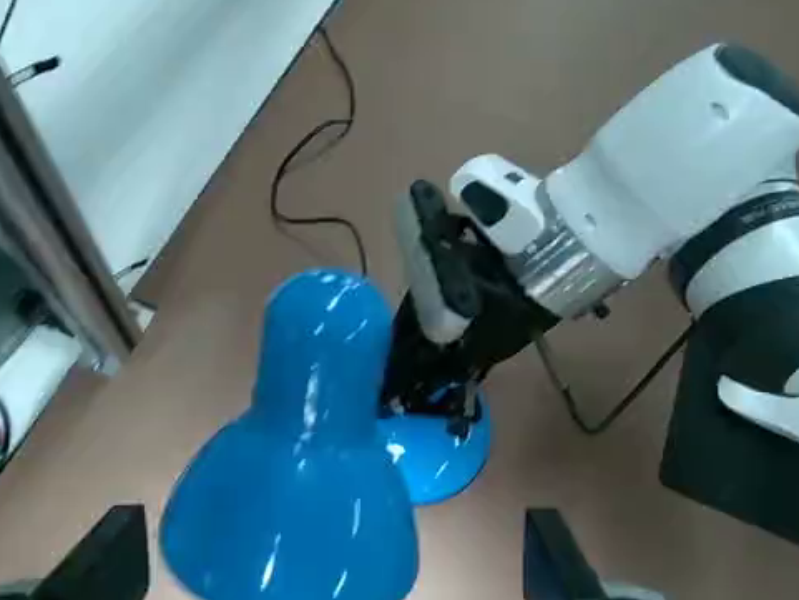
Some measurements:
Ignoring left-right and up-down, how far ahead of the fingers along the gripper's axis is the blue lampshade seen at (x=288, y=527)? approximately 6.5cm
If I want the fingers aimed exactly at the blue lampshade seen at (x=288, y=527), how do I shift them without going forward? 2.3cm left, 3.5cm down
